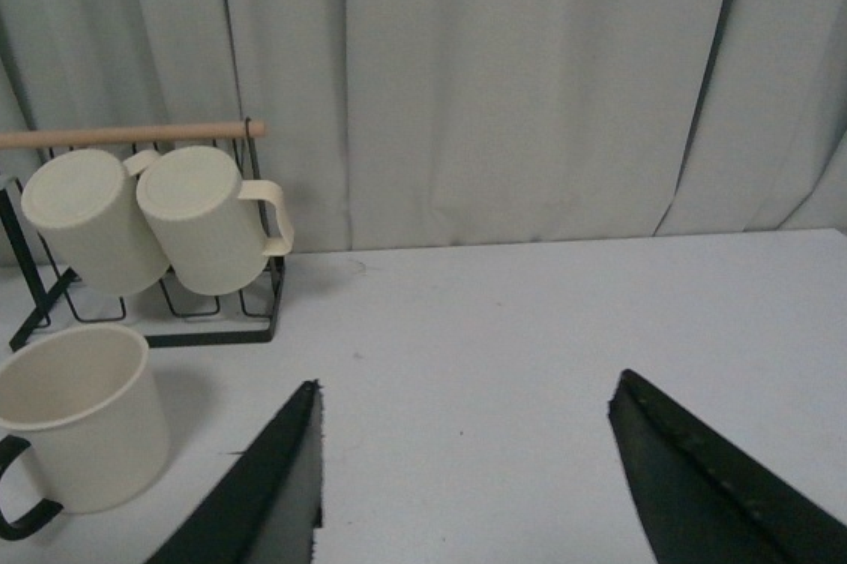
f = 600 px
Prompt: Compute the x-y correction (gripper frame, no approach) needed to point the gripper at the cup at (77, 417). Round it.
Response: Left: 18 cm / down: 17 cm.

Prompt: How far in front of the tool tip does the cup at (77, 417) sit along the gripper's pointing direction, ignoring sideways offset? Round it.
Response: About 16 cm.

